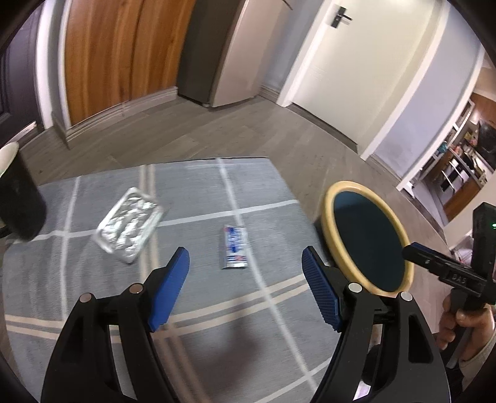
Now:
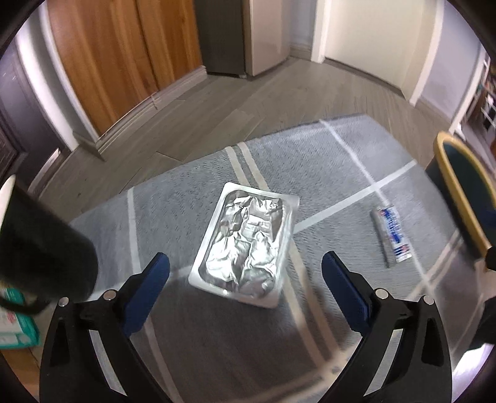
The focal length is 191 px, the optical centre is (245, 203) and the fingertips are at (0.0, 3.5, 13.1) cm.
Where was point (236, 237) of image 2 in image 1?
[122, 218]
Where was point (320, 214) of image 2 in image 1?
[180, 220]
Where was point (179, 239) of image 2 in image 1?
[95, 213]
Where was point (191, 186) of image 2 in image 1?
[112, 184]
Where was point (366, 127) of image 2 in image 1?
[257, 168]
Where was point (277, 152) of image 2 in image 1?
[171, 175]
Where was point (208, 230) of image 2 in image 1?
[111, 212]
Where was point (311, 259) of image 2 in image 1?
[163, 245]
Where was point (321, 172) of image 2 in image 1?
[193, 194]
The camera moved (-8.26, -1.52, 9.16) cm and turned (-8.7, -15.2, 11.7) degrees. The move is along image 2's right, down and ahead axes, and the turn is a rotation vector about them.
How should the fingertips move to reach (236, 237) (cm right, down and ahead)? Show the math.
Same point in image 1: (122, 218)
Lens distortion: too large to triangulate
Depth: about 14.4 cm
Right of the camera = (x - centre x) * depth / focal length = (236 - 245) * 14.4 / 191 = -0.7 cm
Down from the camera = (y - centre y) * depth / focal length = (237 - 203) * 14.4 / 191 = 2.6 cm
From the fingertips = (right, down, depth) - fingertips = (-0.7, 2.6, 14.4) - (0.0, 3.5, 13.1) = (-0.7, -0.9, 1.3) cm
Between the fingers? no
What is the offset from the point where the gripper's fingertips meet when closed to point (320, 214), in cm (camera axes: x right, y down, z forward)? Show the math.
Same point in image 1: (180, 220)
Lens distortion: too large to triangulate
Depth: about 15.8 cm
Right of the camera: about 6.5 cm
Down from the camera: about 1.0 cm
From the fingertips = (right, down, depth) - fingertips = (6.5, 1.0, 15.8) - (0.0, 3.5, 13.1) = (6.5, -2.5, 2.7) cm
Between the fingers? no
